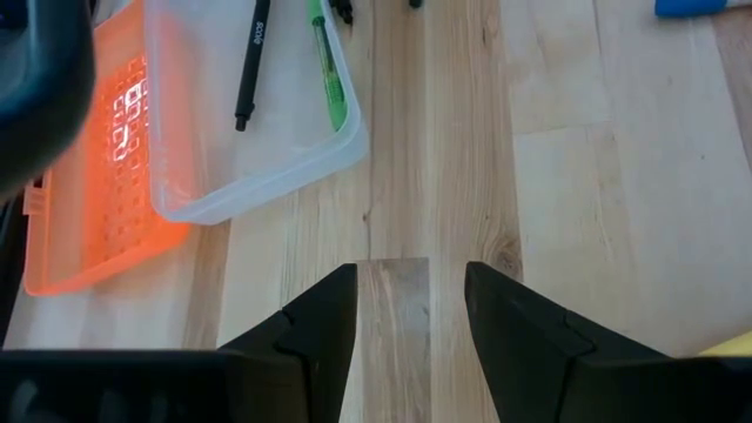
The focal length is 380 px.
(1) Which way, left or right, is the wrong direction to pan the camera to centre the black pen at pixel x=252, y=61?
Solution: Right.
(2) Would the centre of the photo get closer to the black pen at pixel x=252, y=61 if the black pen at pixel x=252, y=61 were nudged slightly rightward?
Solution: Yes.
